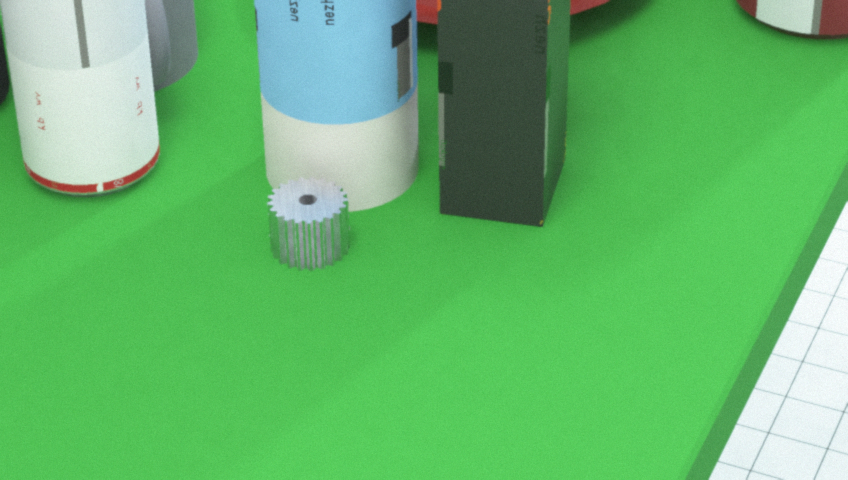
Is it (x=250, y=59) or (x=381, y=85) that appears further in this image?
(x=250, y=59)

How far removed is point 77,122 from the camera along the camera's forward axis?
0.810 meters

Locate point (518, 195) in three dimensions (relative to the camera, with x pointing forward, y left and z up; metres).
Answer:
(0.808, -0.035, 0.017)

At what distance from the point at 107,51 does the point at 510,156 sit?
0.504ft

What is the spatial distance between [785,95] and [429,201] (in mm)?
163

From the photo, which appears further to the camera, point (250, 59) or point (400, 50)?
point (250, 59)

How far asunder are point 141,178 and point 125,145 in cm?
1.9

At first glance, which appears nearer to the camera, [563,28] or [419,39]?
[563,28]

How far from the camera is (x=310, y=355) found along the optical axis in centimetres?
75.6

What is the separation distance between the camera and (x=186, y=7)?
0.892 meters

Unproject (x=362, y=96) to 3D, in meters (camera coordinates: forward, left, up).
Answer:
(0.796, 0.023, 0.053)

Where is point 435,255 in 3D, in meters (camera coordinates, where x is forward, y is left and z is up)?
(0.802, -0.004, -0.006)

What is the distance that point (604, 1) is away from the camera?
913 millimetres

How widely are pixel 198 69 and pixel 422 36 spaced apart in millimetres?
97

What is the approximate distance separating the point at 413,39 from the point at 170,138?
4.76 inches

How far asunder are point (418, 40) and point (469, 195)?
13.3 centimetres

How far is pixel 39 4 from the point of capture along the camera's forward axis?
78.0 cm

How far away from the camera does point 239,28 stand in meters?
0.936

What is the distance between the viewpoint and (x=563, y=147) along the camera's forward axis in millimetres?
840

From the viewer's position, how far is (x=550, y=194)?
2.699ft

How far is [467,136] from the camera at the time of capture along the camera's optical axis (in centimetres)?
79.8
